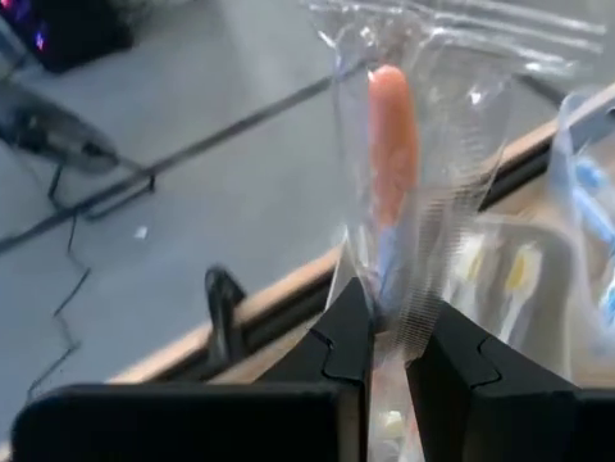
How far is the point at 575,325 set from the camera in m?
0.223

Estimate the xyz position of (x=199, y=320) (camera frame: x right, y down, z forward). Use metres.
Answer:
(-0.332, 0.276, 1.323)

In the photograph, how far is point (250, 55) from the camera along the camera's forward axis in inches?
83.00

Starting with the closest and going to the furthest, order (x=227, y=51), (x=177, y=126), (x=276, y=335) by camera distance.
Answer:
(x=276, y=335) → (x=177, y=126) → (x=227, y=51)

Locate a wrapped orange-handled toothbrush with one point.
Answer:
(393, 128)

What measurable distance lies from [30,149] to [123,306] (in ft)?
1.990

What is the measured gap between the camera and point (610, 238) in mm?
285

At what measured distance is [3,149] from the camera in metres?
2.054

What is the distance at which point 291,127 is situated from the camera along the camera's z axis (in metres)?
1.736

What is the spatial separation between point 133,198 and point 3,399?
767 mm

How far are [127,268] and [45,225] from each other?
18.74 inches

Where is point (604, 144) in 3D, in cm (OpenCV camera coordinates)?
(24.0, -7.0, 31.2)

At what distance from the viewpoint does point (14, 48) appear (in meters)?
2.344

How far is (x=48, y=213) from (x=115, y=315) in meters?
0.627

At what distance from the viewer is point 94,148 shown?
1429 mm

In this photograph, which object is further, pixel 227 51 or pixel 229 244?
pixel 227 51

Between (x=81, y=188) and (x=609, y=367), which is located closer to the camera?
(x=609, y=367)

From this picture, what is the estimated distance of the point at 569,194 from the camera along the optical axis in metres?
0.319
